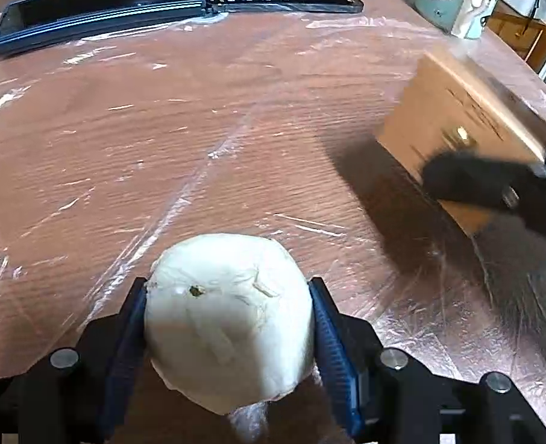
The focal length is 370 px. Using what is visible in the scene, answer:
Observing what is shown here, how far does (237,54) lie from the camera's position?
0.217 m

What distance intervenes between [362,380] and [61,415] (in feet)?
0.206

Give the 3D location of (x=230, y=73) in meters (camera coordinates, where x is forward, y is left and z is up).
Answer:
(0.206, 0.024, 0.088)

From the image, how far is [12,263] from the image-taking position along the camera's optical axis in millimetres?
124

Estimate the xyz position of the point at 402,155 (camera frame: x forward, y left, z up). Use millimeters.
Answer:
(150, -56, 27)

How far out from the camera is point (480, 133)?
0.386ft

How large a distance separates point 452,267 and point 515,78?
255mm

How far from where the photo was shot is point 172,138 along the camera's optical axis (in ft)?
0.565

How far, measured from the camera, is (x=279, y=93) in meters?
0.203

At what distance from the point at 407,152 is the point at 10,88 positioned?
0.735 ft

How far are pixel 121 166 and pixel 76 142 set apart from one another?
0.031 meters

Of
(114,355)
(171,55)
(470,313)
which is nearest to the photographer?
(114,355)

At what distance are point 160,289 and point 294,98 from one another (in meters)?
0.145

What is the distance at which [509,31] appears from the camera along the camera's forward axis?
151.9cm

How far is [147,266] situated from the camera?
136 millimetres

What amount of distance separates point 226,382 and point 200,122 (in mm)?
133

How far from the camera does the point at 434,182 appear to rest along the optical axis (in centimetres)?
13.5

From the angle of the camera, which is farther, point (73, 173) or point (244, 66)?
point (244, 66)

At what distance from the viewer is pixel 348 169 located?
0.180 meters

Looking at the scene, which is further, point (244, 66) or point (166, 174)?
point (244, 66)

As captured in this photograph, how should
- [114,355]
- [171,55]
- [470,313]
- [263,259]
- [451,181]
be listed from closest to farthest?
1. [114,355]
2. [263,259]
3. [451,181]
4. [470,313]
5. [171,55]

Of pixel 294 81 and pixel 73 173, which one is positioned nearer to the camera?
pixel 73 173

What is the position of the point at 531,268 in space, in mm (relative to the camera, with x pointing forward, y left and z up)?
(169, -145, -28)
